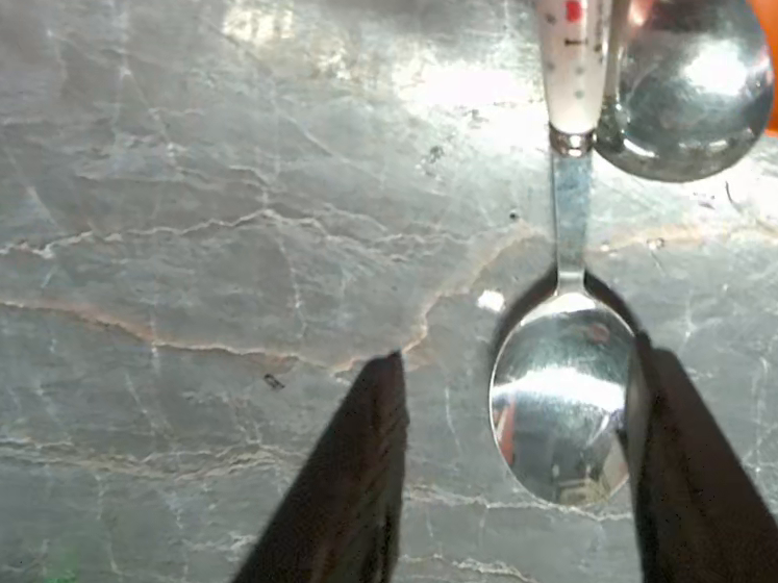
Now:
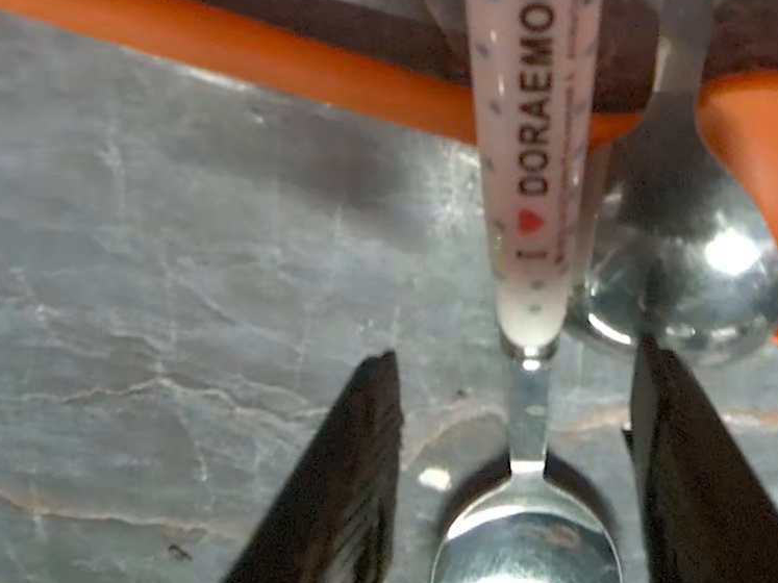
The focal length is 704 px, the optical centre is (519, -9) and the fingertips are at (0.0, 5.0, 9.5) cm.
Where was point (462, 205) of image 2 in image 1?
[515, 40]
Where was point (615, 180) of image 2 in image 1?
[636, 1]
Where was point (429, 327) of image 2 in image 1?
[487, 154]
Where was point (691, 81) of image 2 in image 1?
out of view
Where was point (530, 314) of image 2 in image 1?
[575, 100]
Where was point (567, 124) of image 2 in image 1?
out of view
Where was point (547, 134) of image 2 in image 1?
out of view
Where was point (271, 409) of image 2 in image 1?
[355, 236]
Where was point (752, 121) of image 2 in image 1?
out of view
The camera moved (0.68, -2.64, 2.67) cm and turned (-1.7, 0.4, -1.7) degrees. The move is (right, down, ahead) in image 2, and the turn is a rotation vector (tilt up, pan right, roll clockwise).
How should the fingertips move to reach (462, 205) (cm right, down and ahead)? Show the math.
In image 1: (515, 40)
Lens distortion: small
Without the rotation = (515, 40) rotated by (1.7, -0.4, 1.7) degrees = (509, 19)
Parallax in y = 19 - 205 = -186 px
Pixels from centre = 19 - (-9) = 28 px
Depth = (focal length * move down - pixels from centre * move ahead) / parallax = (704 * (-2.64) - 28 * 2.67) / (-186) = (-1858.56 - 74.76) / (-186) = -1933.32 / (-186) = 10.4 cm
Right of the camera: about -0.8 cm
Down from the camera: about 3.0 cm
Offset = (right, down, depth) - fingertips = (-0.8, 3.0, 10.4) - (0.0, 5.0, 9.5) = (-0.8, -2.0, 0.9) cm
Would the fingertips close on that exact spot? no
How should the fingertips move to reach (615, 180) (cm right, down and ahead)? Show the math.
In image 1: (636, 1)
Lens distortion: small
Without the rotation = (636, 1) rotated by (1.7, -0.4, 1.7) degrees = (631, -16)
Parallax in y = -16 - 180 = -196 px
Pixels from centre = -16 - (-9) = -7 px
Depth = (focal length * move down - pixels from centre * move ahead) / parallax = (704 * (-2.64) - (-7) * 2.67) / (-196) = (-1858.56 - (-18.69)) / (-196) = -1839.87 / (-196) = 9.4 cm
Right of the camera = (x - centre x) * depth / focal length = (615 - 519) * 9.4 / 704 = 1.3 cm
Down from the camera = (y - centre y) * depth / focal length = (180 - (-9)) * 9.4 / 704 = 2.5 cm
Offset = (right, down, depth) - fingertips = (1.3, 2.5, 9.4) - (0.0, 5.0, 9.5) = (1.3, -2.5, -0.1) cm
Would the fingertips close on that exact spot? no
